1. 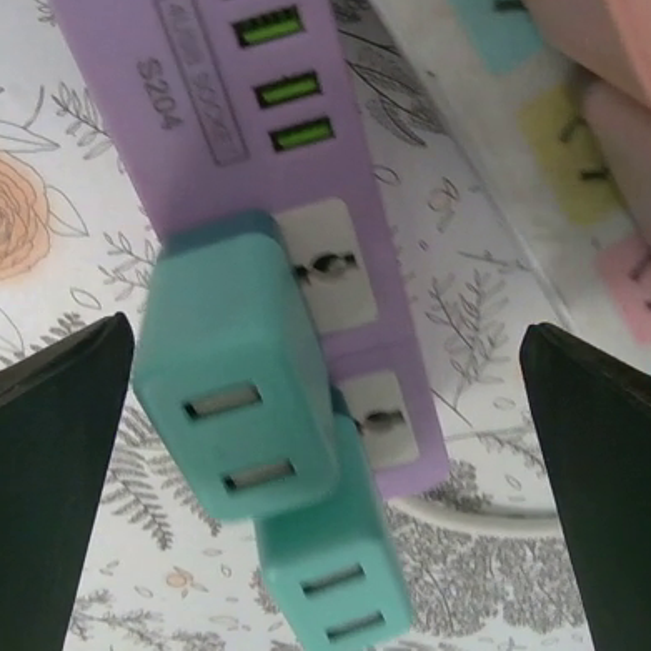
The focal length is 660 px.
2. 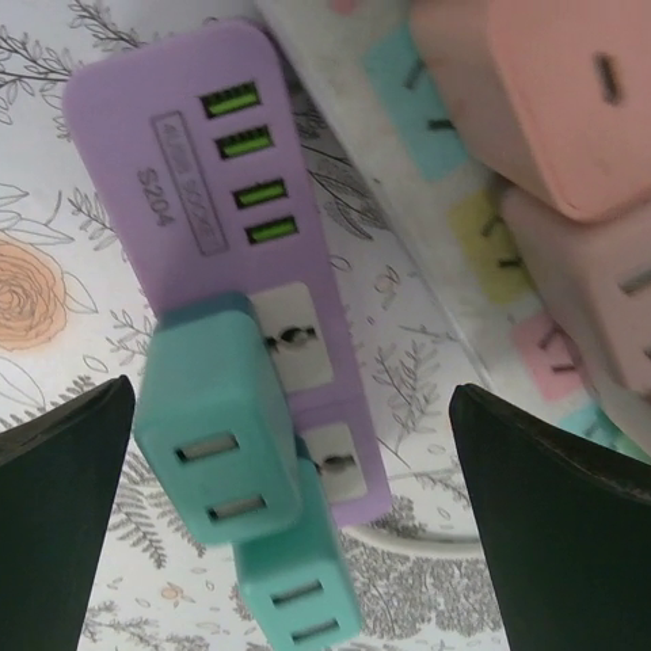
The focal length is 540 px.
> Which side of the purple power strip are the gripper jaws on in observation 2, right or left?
right
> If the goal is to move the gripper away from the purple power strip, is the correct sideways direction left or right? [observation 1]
right
